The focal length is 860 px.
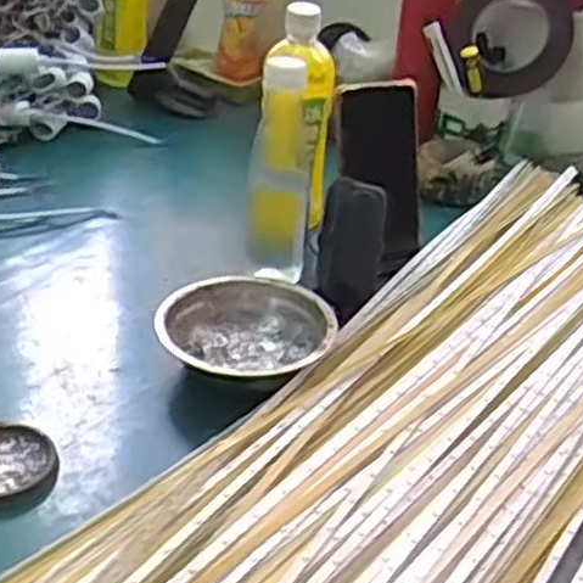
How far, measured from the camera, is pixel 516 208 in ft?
2.617

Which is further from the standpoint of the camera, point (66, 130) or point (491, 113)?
point (66, 130)

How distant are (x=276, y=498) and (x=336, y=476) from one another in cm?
4.0

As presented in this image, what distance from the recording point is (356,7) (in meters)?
1.010

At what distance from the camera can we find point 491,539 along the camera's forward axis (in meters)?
0.490

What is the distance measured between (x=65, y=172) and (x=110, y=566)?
621 millimetres

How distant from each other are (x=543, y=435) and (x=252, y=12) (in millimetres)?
651

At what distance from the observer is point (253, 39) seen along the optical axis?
1.035 metres

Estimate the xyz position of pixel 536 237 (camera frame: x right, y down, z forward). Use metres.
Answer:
(0.218, -0.048, 0.757)

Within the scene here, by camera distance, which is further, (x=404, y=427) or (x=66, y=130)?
(x=66, y=130)

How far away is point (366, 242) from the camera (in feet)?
2.253

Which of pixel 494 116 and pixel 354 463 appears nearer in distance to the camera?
pixel 354 463

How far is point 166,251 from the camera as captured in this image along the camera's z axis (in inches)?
45.00

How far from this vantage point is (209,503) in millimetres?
482

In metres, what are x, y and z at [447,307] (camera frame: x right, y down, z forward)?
(0.122, 0.012, 0.669)

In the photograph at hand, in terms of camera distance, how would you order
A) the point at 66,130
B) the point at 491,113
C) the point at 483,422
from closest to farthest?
1. the point at 483,422
2. the point at 491,113
3. the point at 66,130

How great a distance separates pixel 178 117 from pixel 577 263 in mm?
577

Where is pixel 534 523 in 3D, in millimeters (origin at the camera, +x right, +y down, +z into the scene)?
(143, 136, 504)

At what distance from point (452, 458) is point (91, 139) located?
61.3 centimetres

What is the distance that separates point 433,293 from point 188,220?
524 millimetres

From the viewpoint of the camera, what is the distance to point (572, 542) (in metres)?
0.493

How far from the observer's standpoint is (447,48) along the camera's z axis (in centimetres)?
86.1

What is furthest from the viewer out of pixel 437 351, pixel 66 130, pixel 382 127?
pixel 66 130
